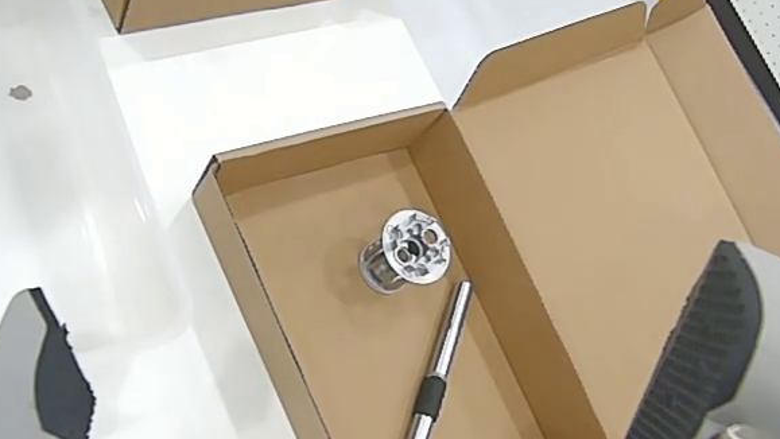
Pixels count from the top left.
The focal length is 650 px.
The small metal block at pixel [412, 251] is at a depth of 47.4 cm.
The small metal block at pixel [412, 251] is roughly 5.0 cm across.
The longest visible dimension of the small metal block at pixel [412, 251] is 7.2 cm.
